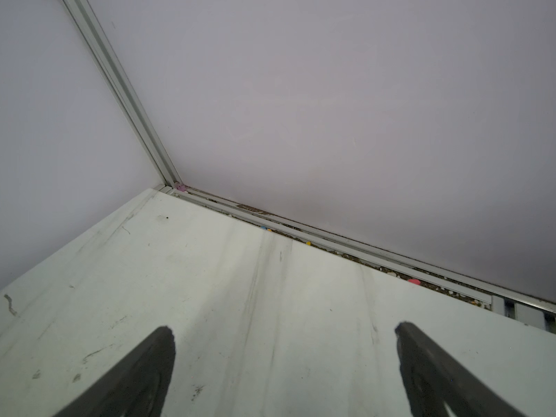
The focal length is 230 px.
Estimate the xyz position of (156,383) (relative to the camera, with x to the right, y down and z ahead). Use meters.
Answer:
(-0.043, 0.058, 0.086)

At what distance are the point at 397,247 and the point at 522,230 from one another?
0.13 m

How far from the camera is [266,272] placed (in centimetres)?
31.1

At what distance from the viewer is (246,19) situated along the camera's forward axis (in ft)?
0.86

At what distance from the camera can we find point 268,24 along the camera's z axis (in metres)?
0.25

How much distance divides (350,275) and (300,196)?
150 millimetres

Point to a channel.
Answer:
(331,245)

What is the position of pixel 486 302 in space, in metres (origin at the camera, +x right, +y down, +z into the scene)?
(0.217, 0.091, 0.242)

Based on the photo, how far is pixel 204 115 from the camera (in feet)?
1.32

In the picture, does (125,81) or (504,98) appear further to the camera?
(125,81)

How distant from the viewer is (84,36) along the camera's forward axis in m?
0.41

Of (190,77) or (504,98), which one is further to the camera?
(190,77)

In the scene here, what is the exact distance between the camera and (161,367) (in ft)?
0.29

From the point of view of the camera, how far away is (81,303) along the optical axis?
33.9 centimetres

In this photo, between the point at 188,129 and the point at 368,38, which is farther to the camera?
the point at 188,129

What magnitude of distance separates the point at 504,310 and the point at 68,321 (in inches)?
20.27

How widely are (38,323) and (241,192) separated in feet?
1.13

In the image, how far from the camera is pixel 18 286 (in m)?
0.39
